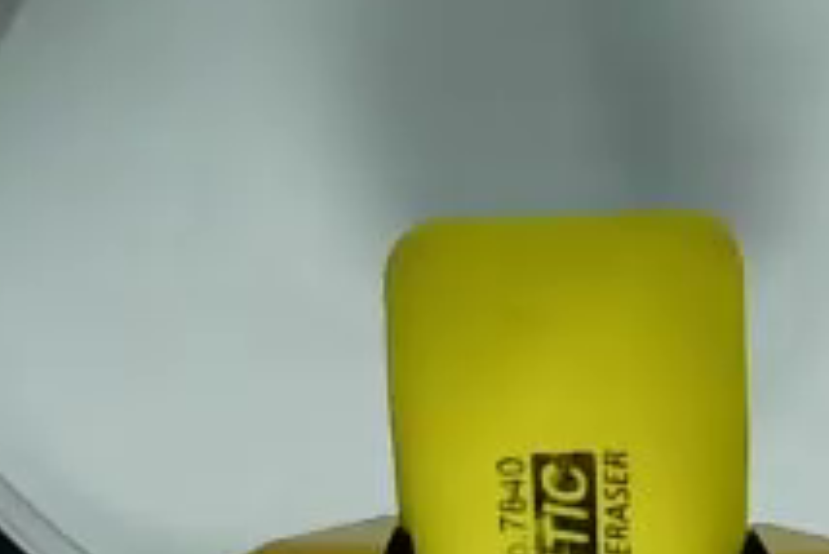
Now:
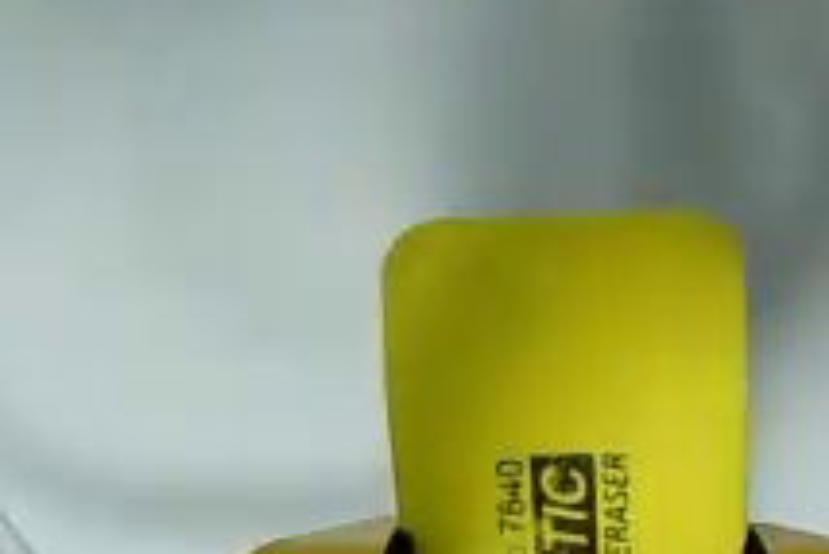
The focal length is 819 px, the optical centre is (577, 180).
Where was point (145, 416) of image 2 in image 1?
[294, 479]
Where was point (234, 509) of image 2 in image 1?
hidden
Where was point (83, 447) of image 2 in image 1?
[232, 529]
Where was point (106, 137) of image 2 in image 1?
[194, 221]
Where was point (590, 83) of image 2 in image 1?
[654, 68]
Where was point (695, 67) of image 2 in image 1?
[739, 36]
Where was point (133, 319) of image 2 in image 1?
[263, 388]
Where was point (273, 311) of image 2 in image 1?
hidden
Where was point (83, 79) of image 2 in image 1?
[155, 171]
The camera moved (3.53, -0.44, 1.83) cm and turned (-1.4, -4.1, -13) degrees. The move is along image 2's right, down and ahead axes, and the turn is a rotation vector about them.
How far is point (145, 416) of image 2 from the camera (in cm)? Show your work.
Match in image 1: (294, 479)
Lens distortion: too large to triangulate
Depth by eye ≈ 17.9 cm
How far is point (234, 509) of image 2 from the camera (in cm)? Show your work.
Match in image 1: hidden, so can't triangulate
Depth by eye ≈ 17.7 cm
